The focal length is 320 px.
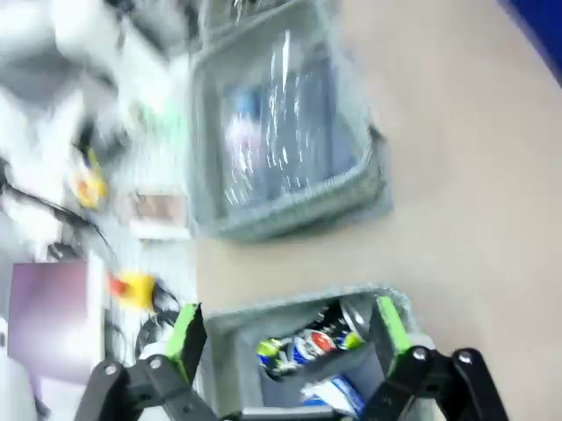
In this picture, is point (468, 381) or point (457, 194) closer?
point (468, 381)

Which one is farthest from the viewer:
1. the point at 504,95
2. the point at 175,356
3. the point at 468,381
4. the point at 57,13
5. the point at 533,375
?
the point at 57,13

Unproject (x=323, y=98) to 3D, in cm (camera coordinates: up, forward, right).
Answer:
(17.2, 43.7, 6.2)

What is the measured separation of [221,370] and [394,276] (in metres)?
0.22

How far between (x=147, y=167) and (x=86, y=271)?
311 millimetres

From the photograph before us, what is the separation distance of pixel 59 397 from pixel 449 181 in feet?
3.10

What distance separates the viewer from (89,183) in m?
0.77

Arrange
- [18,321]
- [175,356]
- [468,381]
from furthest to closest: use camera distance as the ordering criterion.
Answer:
1. [18,321]
2. [175,356]
3. [468,381]

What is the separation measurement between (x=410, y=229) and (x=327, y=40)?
0.24 metres

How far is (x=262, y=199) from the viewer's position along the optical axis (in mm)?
412

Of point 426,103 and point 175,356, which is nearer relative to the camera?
point 175,356

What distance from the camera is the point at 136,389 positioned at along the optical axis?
8.6cm

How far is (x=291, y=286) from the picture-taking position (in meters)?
0.38

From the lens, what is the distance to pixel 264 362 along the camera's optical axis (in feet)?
1.05

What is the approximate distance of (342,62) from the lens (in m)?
0.32

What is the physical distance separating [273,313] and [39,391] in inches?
30.38

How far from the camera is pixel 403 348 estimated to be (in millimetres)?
97

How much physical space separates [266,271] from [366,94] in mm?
283

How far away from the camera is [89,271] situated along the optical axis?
0.68 metres

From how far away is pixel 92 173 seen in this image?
30.92 inches

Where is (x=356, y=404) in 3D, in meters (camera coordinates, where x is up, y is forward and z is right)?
(-0.190, 0.275, 0.077)

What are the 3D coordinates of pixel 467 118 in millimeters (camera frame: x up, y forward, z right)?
(127, 348, 242)

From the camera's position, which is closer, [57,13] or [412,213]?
[412,213]
